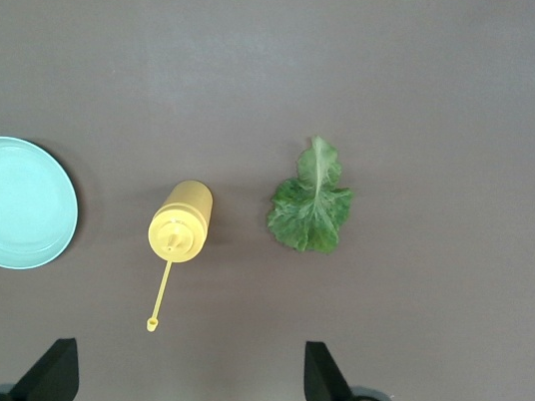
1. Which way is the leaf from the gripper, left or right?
right
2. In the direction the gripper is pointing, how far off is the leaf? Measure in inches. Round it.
16
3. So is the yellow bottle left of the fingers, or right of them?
left
